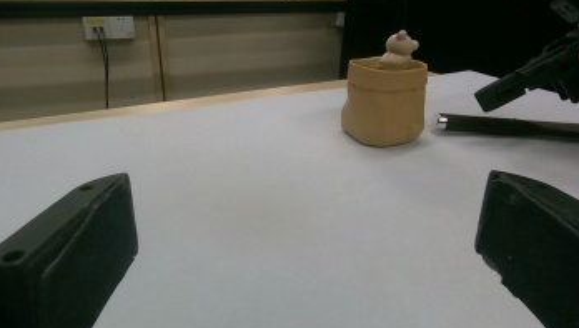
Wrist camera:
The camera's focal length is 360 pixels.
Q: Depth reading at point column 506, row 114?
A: Point column 506, row 114 sits about 48 cm away.
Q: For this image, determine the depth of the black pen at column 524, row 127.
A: It's 42 cm away.
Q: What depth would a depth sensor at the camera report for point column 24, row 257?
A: Somewhere near 5 cm.
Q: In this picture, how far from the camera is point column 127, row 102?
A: Its depth is about 143 cm.
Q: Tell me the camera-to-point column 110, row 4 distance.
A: Depth: 122 cm.
